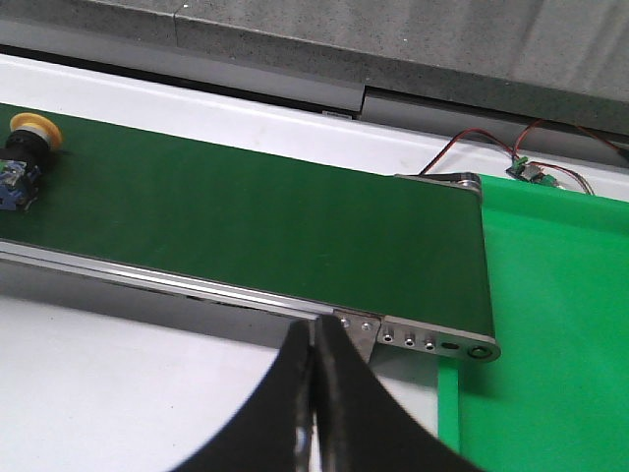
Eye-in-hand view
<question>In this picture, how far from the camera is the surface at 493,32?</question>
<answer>60.4cm</answer>
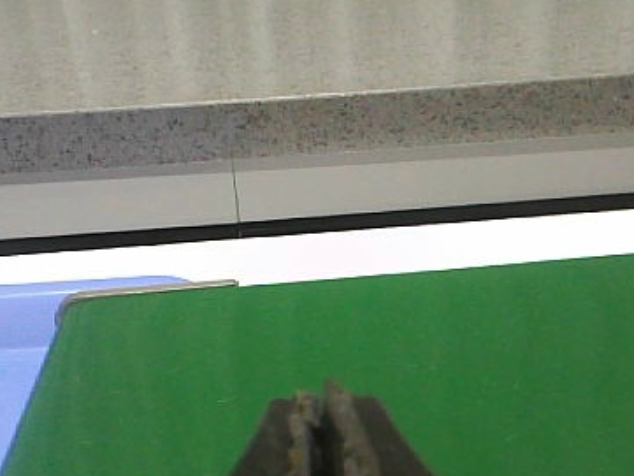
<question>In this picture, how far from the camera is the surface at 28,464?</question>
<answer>28.2cm</answer>
